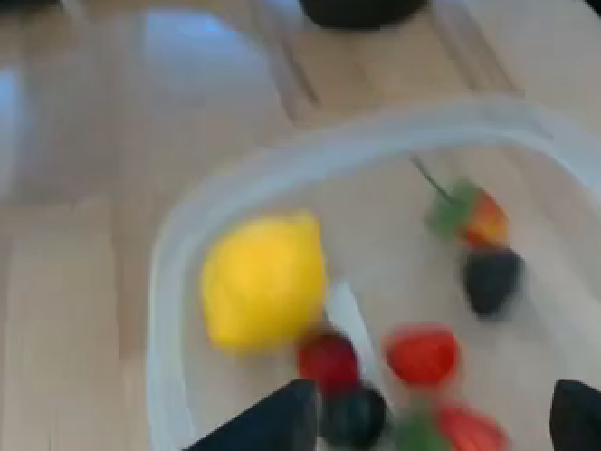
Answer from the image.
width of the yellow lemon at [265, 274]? 4.2 cm
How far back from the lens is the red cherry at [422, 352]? 19.9 cm
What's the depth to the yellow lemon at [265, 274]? 19.7 cm
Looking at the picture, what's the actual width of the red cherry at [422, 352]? 2.5 cm
